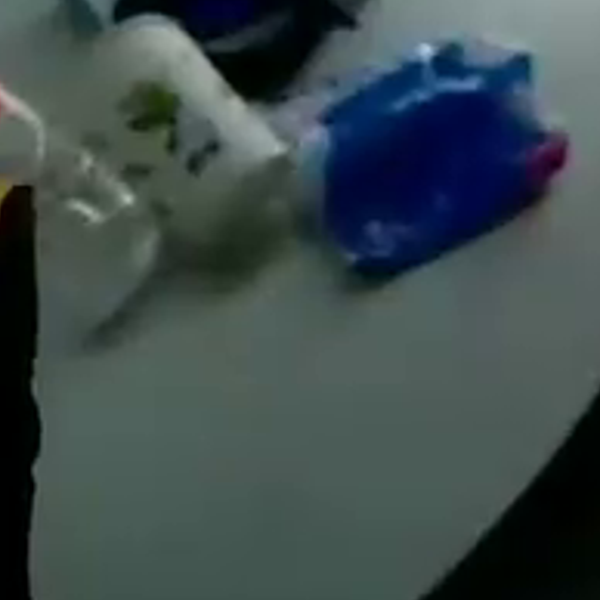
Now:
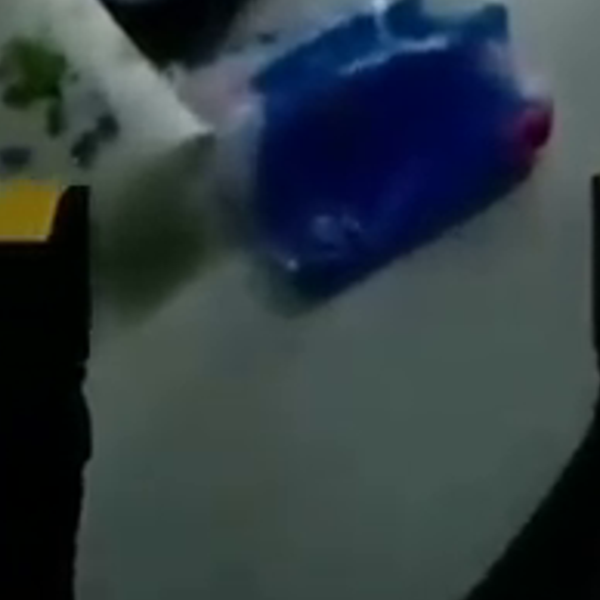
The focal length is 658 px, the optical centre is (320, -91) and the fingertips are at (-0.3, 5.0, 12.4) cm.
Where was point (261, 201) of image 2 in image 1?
[328, 208]
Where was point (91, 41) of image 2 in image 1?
[197, 82]
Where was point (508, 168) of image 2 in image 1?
[528, 189]
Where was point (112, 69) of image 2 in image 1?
[215, 104]
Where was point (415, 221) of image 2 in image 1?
[450, 229]
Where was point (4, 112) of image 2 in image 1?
[131, 137]
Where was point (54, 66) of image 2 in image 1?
[171, 102]
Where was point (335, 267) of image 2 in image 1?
[385, 264]
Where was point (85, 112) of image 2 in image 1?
[195, 137]
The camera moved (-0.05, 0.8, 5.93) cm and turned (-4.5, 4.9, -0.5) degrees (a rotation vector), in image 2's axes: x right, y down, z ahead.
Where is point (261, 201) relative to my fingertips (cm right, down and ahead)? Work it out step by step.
In image 1: (328, 208)
Lens distortion: too large to triangulate
Estimated depth: about 19.9 cm
Right of the camera: about -1.9 cm
Down from the camera: about 9.5 cm
Offset = (right, down, depth) - fingertips = (-1.9, 9.5, 19.9) - (-0.3, 5.0, 12.4) = (-1.6, 4.5, 7.5) cm
Between the fingers? no
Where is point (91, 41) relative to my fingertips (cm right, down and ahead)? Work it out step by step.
In image 1: (197, 82)
Lens distortion: too large to triangulate
Estimated depth: about 18.6 cm
Right of the camera: about -6.9 cm
Down from the camera: about 4.0 cm
Offset = (right, down, depth) - fingertips = (-6.9, 4.0, 18.6) - (-0.3, 5.0, 12.4) = (-6.6, -1.0, 6.2) cm
Between the fingers? no
